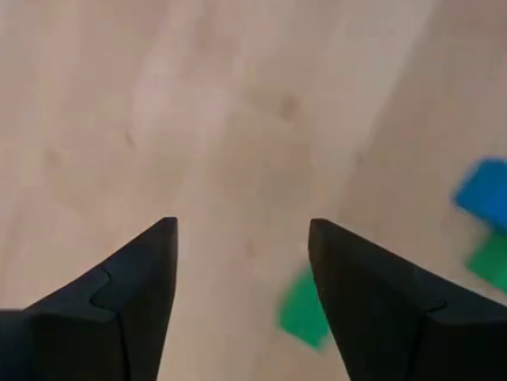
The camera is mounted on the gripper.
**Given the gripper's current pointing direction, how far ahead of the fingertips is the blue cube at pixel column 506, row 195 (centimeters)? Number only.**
7.8

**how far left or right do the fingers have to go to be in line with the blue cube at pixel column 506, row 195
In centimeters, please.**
right: 14.0

